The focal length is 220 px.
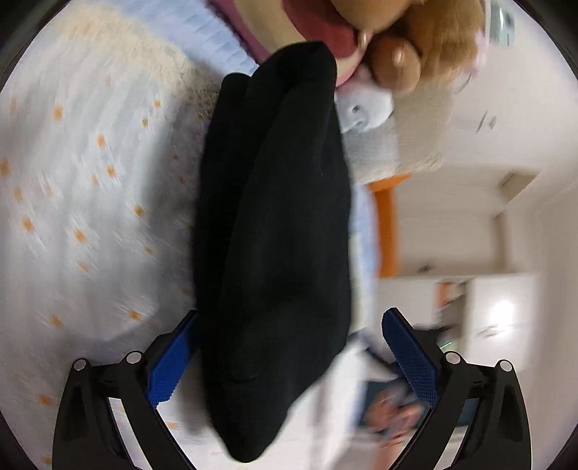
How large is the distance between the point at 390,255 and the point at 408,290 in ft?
3.422

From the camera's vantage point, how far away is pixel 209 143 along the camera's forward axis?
0.136 metres

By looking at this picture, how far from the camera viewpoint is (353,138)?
0.403m

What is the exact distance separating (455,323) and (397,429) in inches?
75.87

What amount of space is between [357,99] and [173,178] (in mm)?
297

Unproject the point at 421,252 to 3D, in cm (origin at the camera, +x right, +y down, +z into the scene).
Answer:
(143.3, 1.8, 218.7)

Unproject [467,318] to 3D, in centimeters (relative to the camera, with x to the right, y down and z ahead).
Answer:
(163.4, 62.6, 153.4)

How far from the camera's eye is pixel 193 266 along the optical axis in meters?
0.132

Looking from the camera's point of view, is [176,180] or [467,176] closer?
[176,180]

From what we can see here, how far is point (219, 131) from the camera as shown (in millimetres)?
136

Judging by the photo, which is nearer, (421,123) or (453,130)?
(421,123)

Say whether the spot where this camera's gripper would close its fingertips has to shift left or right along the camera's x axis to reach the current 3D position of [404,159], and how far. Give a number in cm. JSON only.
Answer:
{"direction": "right", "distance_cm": 26.5}

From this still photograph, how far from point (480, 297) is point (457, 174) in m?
1.107

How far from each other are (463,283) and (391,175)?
67.12 inches

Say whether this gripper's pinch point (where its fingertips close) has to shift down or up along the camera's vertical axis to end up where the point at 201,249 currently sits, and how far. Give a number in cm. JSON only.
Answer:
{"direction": "up", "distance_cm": 3.6}

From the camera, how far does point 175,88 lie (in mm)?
109

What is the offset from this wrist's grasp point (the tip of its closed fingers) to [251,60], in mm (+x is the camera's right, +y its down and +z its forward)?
(-45, -254, 58)

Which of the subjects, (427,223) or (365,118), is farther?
(427,223)

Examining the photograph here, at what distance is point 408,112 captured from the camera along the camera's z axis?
1.125ft

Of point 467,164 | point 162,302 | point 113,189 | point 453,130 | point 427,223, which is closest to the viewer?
point 113,189

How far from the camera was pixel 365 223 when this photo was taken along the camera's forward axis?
0.877 metres

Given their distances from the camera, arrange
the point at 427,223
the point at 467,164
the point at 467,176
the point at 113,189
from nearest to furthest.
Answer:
the point at 113,189 < the point at 467,164 < the point at 467,176 < the point at 427,223

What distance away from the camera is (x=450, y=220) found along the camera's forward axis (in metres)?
2.045

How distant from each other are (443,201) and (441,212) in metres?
0.199

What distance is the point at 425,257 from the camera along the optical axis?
2151mm

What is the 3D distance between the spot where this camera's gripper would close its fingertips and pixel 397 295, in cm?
192.2

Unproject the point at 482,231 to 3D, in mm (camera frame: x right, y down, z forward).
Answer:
(2141, -216, 1829)
